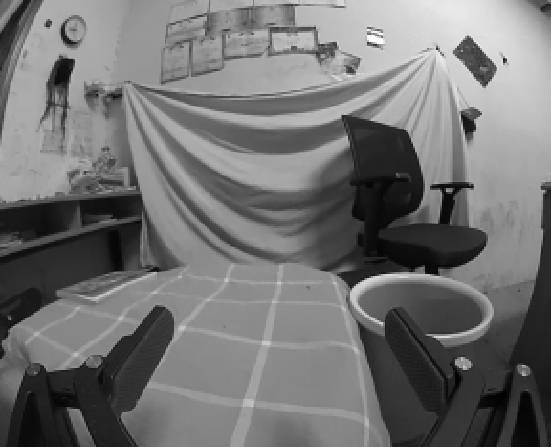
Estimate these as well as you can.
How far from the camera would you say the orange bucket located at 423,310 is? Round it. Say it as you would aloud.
forty-six centimetres
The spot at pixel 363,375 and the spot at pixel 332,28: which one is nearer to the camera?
the spot at pixel 363,375
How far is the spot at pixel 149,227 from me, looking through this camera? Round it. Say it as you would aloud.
one hundred twenty centimetres
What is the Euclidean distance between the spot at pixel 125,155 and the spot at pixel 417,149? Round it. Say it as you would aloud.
one hundred sixty-two centimetres
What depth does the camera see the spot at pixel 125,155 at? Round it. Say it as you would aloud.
one hundred twenty-seven centimetres
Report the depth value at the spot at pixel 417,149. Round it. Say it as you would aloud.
one hundred twelve centimetres
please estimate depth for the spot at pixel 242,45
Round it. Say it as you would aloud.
one hundred seventeen centimetres
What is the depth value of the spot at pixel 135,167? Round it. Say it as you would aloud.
one hundred sixteen centimetres
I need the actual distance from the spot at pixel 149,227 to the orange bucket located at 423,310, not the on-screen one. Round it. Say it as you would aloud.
one hundred twenty-four centimetres
